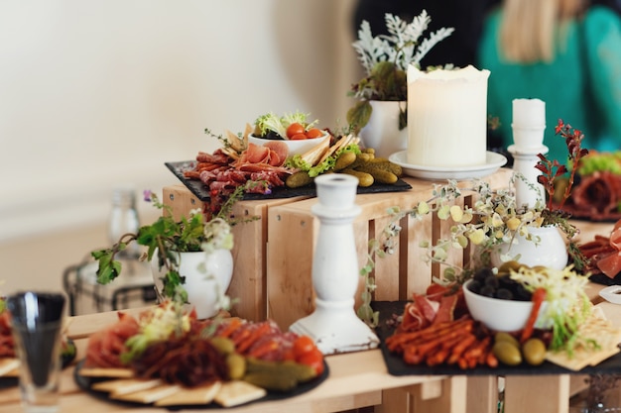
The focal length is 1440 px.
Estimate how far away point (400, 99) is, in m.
2.256
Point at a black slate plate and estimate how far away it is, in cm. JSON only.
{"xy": [268, 397], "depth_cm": 164.2}
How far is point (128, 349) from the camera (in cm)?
169.6
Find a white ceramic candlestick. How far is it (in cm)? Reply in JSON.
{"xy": [335, 270], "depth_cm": 178.8}
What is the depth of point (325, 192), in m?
1.753
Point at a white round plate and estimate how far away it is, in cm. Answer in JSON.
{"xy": [450, 171], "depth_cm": 206.0}
